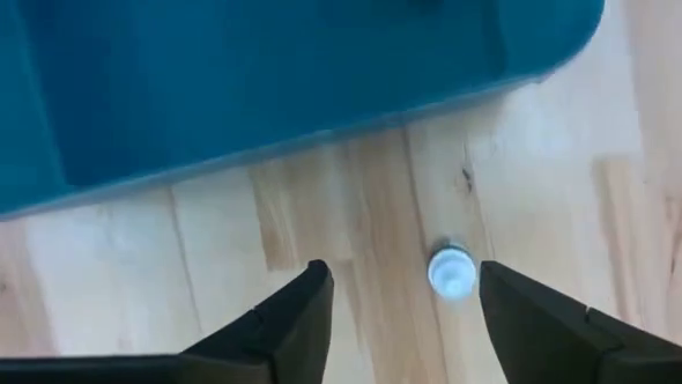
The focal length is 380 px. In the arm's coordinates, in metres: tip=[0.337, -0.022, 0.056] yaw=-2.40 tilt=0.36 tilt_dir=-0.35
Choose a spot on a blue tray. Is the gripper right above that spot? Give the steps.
Blue tray: pixel (155, 87)
Going straight down, the gripper lands at: (418, 243)
Gap right in the image ≈ -0.134 m
Gap up in the image ≈ 0.078 m
Image right, in the arm's axes = (cos(yaw), sin(yaw)) = (cos(-2.40), sin(-2.40)) = (-0.737, -0.675)
Image up, in the arm's axes = (-sin(yaw), cos(yaw)) = (0.675, -0.737)
Move = gap right × image right + gap up × image up = -0.134 × (-0.737, -0.675) + 0.078 × (0.675, -0.737) = (0.151, 0.033) m
New position = tip + move = (0.337, -0.022) + (0.151, 0.033) = (0.488, 0.011) m
Length of the move = √(0.151² + 0.033²) = 0.155 m
Lined up (within 0.02 m)? 0.155 ≥ 0.02, so no
